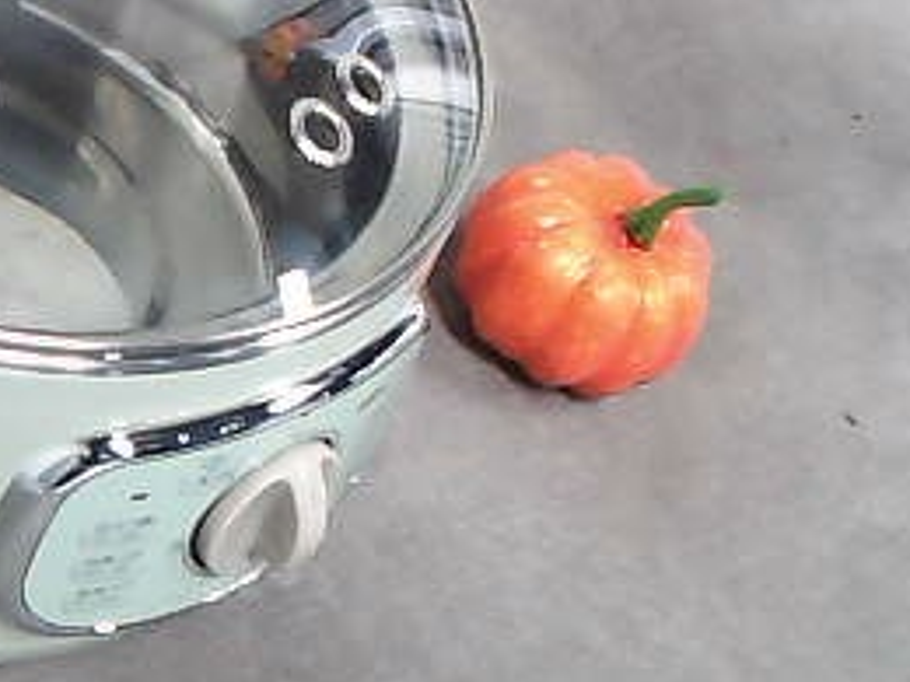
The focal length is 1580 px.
Which way should the camera pan to bring the knob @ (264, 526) to the middle of the frame: right or left? left
After mirroring the image top-to-bottom, is the knob on the left or right side? left
Cropping slivers off the image's upper edge, which object is lost sooner, the knob or the pumpkin? the pumpkin
